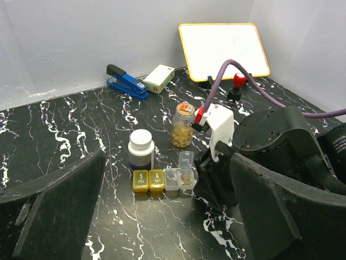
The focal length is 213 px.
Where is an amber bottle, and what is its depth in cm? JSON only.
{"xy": [183, 126], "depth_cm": 44.7}
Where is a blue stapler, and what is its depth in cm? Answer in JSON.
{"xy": [127, 82], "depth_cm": 61.2}
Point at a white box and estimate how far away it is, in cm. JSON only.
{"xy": [160, 77], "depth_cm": 64.3}
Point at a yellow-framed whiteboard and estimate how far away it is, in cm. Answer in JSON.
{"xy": [223, 50], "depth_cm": 70.8}
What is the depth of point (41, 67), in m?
0.563
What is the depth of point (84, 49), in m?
0.595
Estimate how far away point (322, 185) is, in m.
0.212
